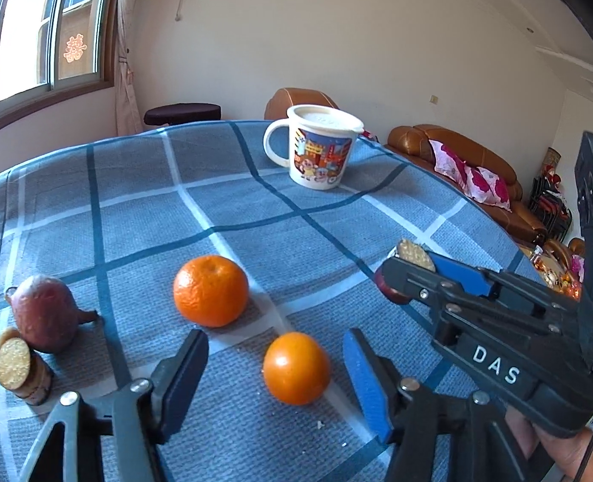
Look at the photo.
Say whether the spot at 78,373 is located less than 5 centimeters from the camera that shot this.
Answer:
no
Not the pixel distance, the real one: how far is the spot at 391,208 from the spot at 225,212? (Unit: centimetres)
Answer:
about 19.9 centimeters
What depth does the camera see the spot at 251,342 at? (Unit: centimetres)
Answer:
about 14.7 centimeters
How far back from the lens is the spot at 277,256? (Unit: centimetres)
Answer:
about 21.9 centimeters
